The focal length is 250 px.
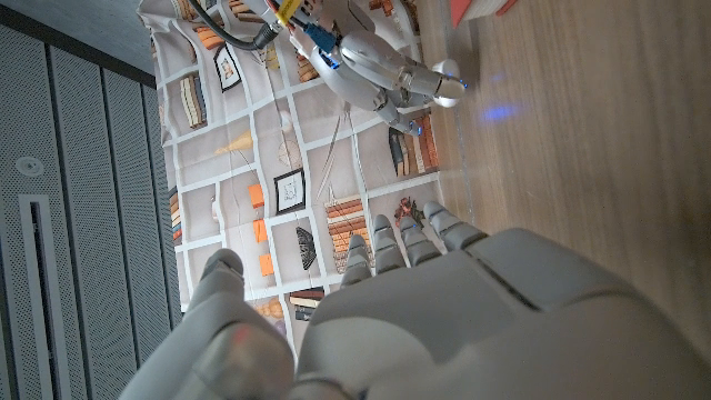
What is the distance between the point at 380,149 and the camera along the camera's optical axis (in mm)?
646

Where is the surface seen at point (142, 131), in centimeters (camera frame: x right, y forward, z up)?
(-121.1, 144.4, 40.1)

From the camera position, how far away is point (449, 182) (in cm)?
49.8

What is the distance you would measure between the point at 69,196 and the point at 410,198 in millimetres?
1464

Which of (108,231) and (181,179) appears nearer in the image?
(181,179)

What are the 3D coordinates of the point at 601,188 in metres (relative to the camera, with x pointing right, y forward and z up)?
(0.113, 0.111, 0.007)

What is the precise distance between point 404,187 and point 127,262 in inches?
57.76

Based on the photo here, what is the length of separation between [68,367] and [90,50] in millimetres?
1358

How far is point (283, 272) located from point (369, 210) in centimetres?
29.8

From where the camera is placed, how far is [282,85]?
2.284 ft

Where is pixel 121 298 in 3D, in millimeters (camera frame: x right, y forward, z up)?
(-1128, 1221, -418)

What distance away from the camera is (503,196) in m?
0.228

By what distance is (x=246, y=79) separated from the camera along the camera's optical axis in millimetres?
735

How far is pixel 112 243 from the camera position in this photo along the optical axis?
4.004 ft

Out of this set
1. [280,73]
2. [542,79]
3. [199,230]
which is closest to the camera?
[542,79]

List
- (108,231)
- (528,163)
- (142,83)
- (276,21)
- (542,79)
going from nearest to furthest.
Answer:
(542,79), (528,163), (276,21), (108,231), (142,83)

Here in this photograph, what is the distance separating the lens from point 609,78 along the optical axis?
0.327 feet

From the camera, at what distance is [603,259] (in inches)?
4.58

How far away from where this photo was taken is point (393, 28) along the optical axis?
63.3cm

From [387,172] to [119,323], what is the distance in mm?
1464

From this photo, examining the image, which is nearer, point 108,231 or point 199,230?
point 199,230

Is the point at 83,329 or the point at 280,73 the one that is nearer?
the point at 280,73

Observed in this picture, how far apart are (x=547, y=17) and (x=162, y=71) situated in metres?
1.075
